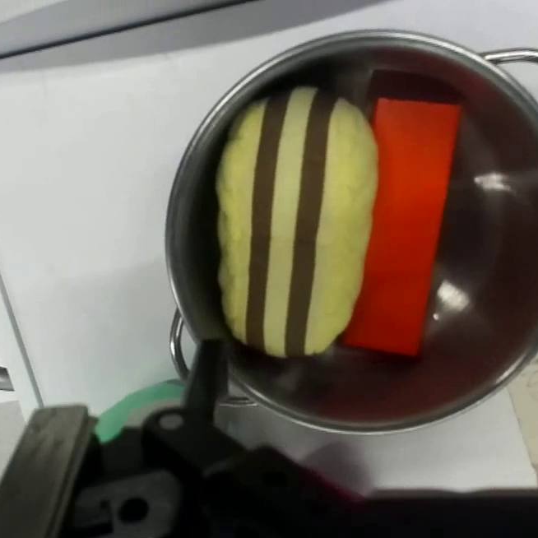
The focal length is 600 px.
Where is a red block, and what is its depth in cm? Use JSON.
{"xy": [405, 229], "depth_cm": 21.6}
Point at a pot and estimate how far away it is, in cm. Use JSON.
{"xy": [503, 229], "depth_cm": 21.8}
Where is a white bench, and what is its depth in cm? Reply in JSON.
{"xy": [71, 229], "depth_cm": 24.6}
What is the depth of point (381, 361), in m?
0.23
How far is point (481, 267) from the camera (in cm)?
23.2
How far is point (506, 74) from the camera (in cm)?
17.2
